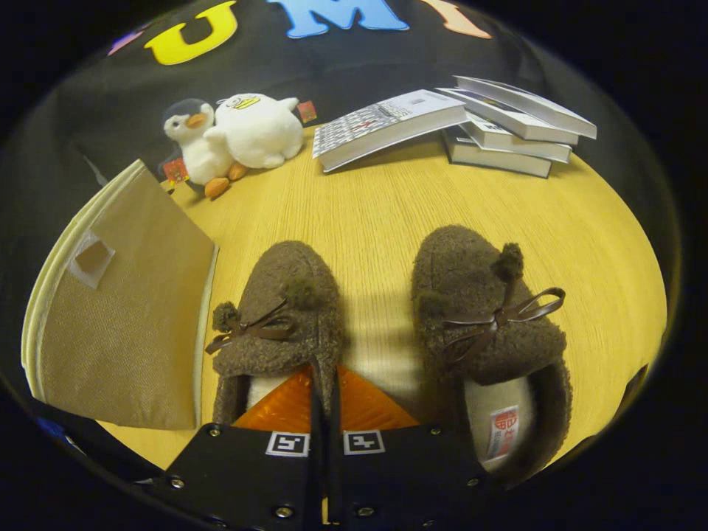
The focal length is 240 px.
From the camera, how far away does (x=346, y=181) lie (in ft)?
1.053

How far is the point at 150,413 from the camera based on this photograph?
105 mm

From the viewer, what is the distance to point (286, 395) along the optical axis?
0.328 feet

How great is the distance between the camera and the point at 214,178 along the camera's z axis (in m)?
0.370

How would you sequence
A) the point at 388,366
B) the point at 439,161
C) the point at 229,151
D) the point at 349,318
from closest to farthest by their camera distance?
1. the point at 388,366
2. the point at 349,318
3. the point at 439,161
4. the point at 229,151

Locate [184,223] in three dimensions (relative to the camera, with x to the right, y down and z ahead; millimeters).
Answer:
(-184, -56, 215)

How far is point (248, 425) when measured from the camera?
0.229 ft

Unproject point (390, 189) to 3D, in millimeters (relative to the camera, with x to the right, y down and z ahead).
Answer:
(48, -110, 294)

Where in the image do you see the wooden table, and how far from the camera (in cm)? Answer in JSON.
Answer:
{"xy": [377, 206], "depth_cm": 28.1}

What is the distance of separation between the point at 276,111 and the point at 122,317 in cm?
42.4

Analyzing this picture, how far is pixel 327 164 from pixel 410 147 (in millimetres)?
139

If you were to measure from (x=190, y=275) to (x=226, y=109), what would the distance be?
35.8cm

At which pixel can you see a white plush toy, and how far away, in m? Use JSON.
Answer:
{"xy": [257, 130], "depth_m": 0.326}

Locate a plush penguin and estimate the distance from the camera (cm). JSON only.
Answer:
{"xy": [197, 144], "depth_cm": 31.0}

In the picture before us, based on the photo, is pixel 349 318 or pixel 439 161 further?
pixel 439 161

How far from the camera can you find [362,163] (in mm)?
338

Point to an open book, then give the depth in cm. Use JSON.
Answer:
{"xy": [388, 125], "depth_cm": 27.7}

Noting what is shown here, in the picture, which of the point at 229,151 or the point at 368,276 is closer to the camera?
the point at 368,276

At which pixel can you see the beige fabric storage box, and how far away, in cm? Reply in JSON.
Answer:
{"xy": [126, 318], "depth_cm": 12.0}

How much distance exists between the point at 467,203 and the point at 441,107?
0.169 m

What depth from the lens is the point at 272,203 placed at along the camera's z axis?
13.00 inches

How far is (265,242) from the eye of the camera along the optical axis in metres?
0.289
